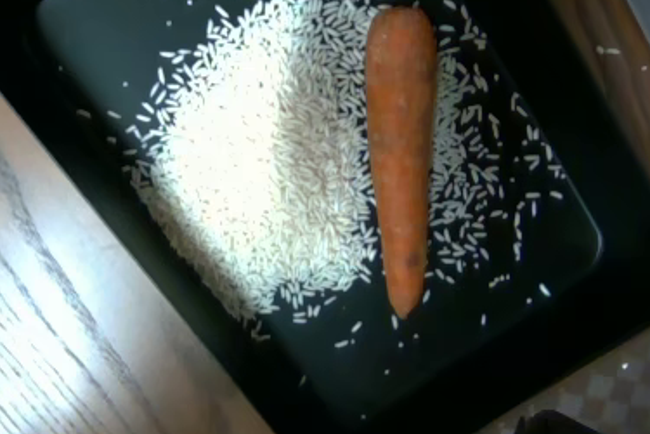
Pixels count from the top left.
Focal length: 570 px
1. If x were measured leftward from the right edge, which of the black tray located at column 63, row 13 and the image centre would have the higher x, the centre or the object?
The object.
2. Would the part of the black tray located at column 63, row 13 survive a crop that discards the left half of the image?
No.
